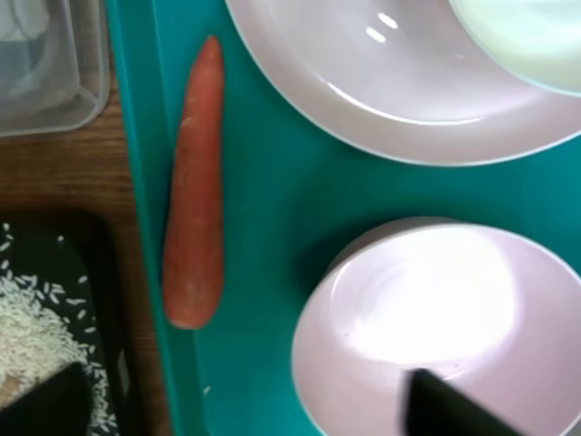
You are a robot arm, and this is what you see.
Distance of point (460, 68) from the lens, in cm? Depth: 18.9 cm.
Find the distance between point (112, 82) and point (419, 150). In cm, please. Approximately 13.9 cm.
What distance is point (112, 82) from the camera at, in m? 0.205 m or so.
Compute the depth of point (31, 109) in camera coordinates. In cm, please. Approximately 20.4 cm.
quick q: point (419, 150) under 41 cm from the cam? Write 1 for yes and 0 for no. 1
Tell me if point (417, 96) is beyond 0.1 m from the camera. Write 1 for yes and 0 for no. 1
